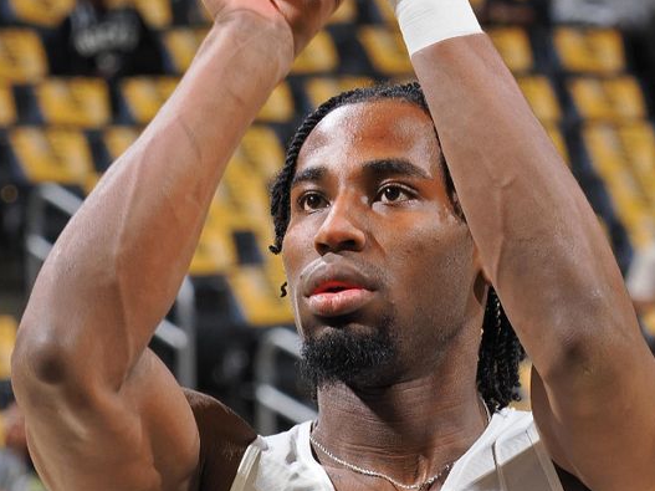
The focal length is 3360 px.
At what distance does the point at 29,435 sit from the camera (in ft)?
13.7

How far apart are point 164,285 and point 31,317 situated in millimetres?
183

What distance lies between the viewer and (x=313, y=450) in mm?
4955

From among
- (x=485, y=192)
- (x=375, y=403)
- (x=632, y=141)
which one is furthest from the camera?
(x=632, y=141)

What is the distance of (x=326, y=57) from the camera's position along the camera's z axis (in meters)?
20.9

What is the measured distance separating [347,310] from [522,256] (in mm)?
469

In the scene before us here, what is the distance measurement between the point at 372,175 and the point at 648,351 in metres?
0.74

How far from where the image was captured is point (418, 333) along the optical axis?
4.69 m

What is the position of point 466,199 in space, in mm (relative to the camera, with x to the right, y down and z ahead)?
(172, -57, 4154)

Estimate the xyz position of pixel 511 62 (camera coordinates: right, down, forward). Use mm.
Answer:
(1183, -1175, 21590)

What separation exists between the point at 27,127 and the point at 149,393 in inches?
570

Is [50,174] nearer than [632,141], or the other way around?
[50,174]

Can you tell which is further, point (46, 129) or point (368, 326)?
point (46, 129)

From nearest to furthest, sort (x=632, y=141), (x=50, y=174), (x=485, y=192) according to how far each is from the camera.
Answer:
(x=485, y=192), (x=50, y=174), (x=632, y=141)

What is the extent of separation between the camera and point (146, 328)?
4.09m

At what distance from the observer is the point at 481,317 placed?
5049 mm

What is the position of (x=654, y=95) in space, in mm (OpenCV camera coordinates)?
(2274, -1046, 23341)

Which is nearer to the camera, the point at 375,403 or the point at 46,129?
the point at 375,403

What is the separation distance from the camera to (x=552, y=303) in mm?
4024

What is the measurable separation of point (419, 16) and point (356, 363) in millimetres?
527

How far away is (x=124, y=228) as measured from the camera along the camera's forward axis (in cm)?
406

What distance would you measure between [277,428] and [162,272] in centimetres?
1194

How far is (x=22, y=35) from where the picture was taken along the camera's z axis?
65.9ft
